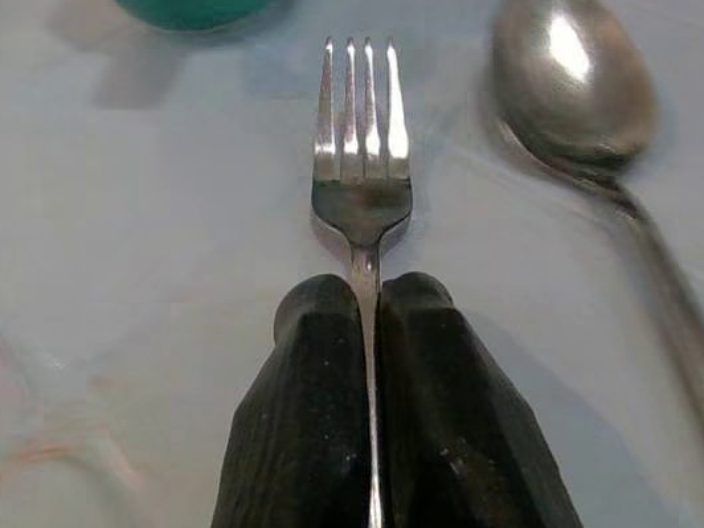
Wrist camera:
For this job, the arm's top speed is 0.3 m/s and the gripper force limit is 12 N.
Prompt: What depth would a depth sensor at the camera report for the steel spoon @ 574,73 (centimetres)? Number only.
Response: 12.3

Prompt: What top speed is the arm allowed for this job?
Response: The arm's top speed is 0.3 m/s.

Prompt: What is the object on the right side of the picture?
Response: A metal spoon

Prompt: i need the depth for the surface at 127,48
Give it in centimetres. Number only.
Response: 16.4

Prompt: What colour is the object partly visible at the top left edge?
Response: Teal green

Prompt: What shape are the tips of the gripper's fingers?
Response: The tips of the fingers are rounded.

Prompt: Based on this photo, what's the distance between the surface at 657,449 and the steel spoon @ 574,73 (centimetres)? Number only.
Response: 8.2

